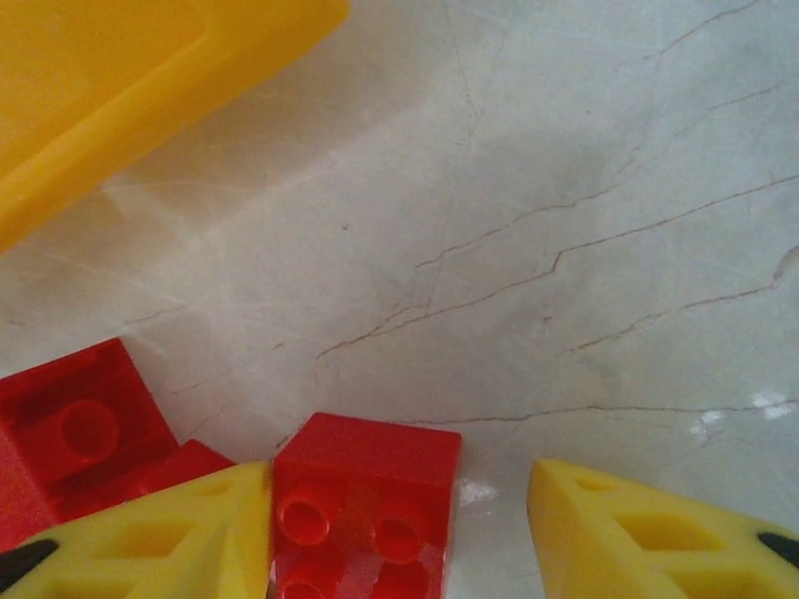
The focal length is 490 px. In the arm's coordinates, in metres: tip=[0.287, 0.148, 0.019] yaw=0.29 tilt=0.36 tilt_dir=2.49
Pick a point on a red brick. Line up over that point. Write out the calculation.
Red brick: pixel (361, 501)
Where the gripper would land: (401, 486)
Gap right in the picture ~ -0.005 m
Gap up in the picture ~ 0.002 m
Picture right, in the arm's axes = (cos(yaw), sin(yaw)) = (cos(0.29), sin(0.29)) = (0.958, 0.286)
Picture up, in the arm's axes = (-sin(yaw), cos(yaw)) = (-0.286, 0.958)
Move = gap right * picture right + gap up * picture up = -0.005 * (0.958, 0.286) + 0.002 * (-0.286, 0.958) = (-0.005, 0.000) m
New position = tip + move = (0.287, 0.148) + (-0.005, 0.000) = (0.282, 0.148) m
Length of the move = sqrt((-0.005)**2 + 0.000**2) = 0.005 m
Lined up already (within 0.02 m)? 0.005 < 0.02, so yes
